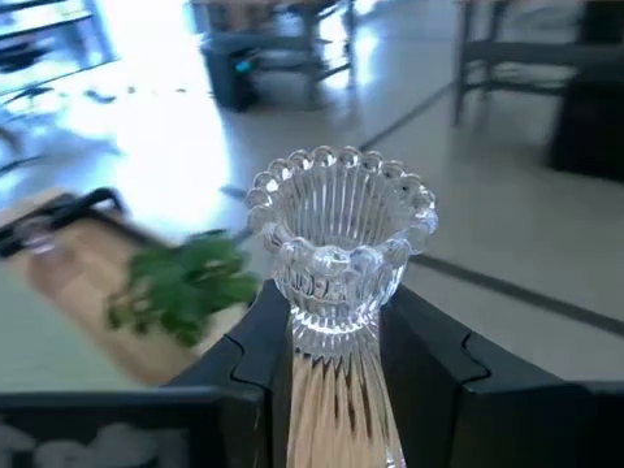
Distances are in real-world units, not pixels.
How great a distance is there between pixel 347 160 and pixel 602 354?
5.400ft

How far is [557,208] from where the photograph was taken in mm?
2059

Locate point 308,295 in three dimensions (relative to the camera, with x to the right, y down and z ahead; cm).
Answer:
(-0.1, 1.4, 9.6)

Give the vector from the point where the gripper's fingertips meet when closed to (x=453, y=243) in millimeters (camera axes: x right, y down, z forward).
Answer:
(626, 25, 1810)

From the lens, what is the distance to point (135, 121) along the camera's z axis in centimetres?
364.4

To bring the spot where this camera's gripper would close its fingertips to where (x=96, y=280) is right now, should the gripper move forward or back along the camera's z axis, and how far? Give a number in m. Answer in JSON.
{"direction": "forward", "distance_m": 0.495}

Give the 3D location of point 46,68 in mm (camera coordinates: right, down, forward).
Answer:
(-2495, -1555, 3876)

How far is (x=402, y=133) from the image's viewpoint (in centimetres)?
290.1

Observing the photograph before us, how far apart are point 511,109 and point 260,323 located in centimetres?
336.5

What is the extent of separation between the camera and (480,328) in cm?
152.7

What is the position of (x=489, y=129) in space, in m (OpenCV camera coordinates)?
(1.170, -0.691, 2.812)

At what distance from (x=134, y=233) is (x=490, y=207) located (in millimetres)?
1871

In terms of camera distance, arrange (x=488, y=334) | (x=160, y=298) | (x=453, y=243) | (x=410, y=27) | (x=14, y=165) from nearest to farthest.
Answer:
(x=160, y=298) < (x=488, y=334) < (x=453, y=243) < (x=14, y=165) < (x=410, y=27)

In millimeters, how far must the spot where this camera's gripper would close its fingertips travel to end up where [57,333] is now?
542

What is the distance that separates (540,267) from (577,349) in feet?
1.364

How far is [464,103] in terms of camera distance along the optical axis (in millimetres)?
2957

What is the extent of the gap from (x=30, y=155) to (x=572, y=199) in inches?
141.77

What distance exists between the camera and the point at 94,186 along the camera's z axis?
105.31 inches

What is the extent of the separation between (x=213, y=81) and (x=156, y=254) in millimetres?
3472

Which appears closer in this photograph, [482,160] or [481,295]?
[481,295]

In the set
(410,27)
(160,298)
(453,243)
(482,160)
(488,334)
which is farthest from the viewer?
(410,27)

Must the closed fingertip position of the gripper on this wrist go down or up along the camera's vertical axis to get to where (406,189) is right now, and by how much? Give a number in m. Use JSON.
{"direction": "up", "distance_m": 0.029}

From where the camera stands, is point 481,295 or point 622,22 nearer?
point 481,295

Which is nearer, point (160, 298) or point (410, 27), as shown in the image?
point (160, 298)

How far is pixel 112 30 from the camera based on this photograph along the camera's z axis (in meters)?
4.295

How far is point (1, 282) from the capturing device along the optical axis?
0.619 meters

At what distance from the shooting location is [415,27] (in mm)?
4689
